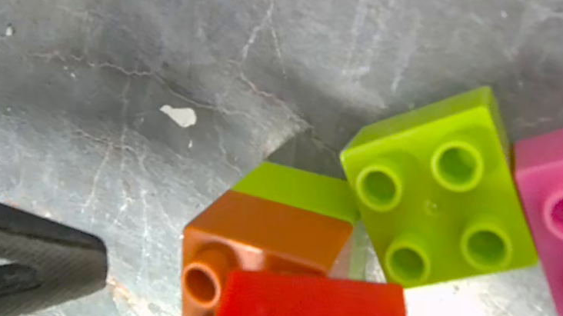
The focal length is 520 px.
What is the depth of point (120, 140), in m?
0.156
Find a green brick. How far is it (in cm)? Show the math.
Location: (426, 165)
Edges: (363, 221), (512, 174)
Apparent size = sqrt((512 - 363)^2 + (221 - 174)^2) = 156 px
Physical size: about 3.1 cm
Distance from the camera = focal length * physical size / apparent size = 520 * 3.1 / 156 = 10.3 cm
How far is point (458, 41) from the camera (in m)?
0.114
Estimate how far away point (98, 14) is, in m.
0.148
